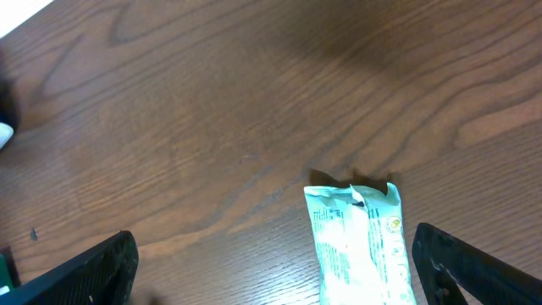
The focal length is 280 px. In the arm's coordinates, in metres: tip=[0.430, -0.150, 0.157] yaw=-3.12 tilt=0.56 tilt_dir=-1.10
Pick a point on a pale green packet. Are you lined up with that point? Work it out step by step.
Pale green packet: at (356, 217)
Going straight down, the gripper lands at: (313, 203)
Error right in the picture ≈ 0.036 m
Error up in the picture ≈ -0.009 m
Picture right, in the arm's axes = (cos(yaw), sin(yaw)) = (cos(-3.12), sin(-3.12)) = (-1.000, -0.022)
Picture up, in the arm's axes = (-sin(yaw), cos(yaw)) = (0.022, -1.000)
Move = error right × picture right + error up × picture up = 0.036 × (-1.000, -0.022) + (-0.009) × (0.022, -1.000) = (-0.036, 0.008) m
New position = tip + move = (0.430, -0.150) + (-0.036, 0.008) = (0.394, -0.142) m
Distance to move = √((-0.036)² + 0.008²) = 0.037 m
Lined up (within 0.02 m)? 0.037 ≥ 0.02, so no
